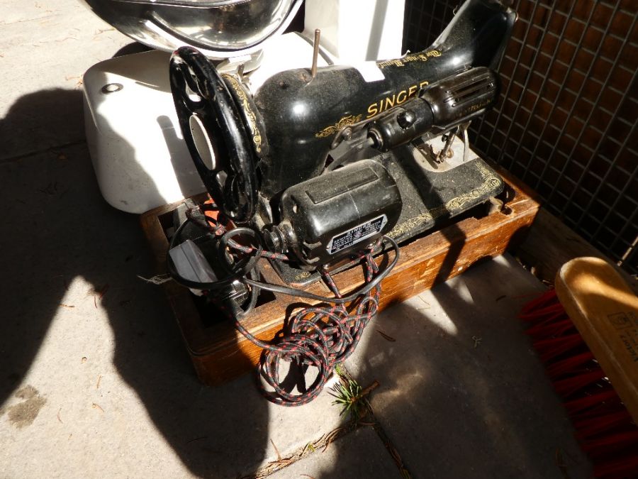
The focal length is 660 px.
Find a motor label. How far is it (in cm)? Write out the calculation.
Position in the image: (356, 234)
Endpoints: (327, 249), (387, 218)
Apparent span = sqrt((387 - 327)^2 + (249 - 218)^2) = 68 px
Actual span ≈ 5.4 cm
Distance from the camera = focal length * actual span / apparent span = 660 * 5.4 / 68 = 52.4 cm
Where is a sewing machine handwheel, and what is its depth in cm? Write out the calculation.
Position in the image: (213, 133)
Endpoints: (182, 47), (246, 221)
Apparent span = sqrt((246 - 182)^2 + (221 - 47)^2) = 185 px
Actual span ≈ 14.1 cm
Distance from the camera = focal length * actual span / apparent span = 660 * 14.1 / 185 = 50.3 cm
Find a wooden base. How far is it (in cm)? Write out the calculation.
Position in the image: (396, 287)
Endpoints: (181, 327), (529, 225)
Apparent span = sqrt((529 - 181)^2 + (327 - 225)^2) = 363 px
Actual span ≈ 33.4 cm
Distance from the camera = focal length * actual span / apparent span = 660 * 33.4 / 363 = 60.7 cm
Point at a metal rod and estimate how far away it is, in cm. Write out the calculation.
Position in the image: (315, 53)
Endpoints: (312, 79), (317, 28)
Apparent span = sqrt((317 - 312)^2 + (79 - 28)^2) = 51 px
Actual span ≈ 3.9 cm
Distance from the camera = focal length * actual span / apparent span = 660 * 3.9 / 51 = 50.5 cm
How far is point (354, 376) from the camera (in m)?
0.60
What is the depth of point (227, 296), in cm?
54.8
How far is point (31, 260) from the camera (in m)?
0.70
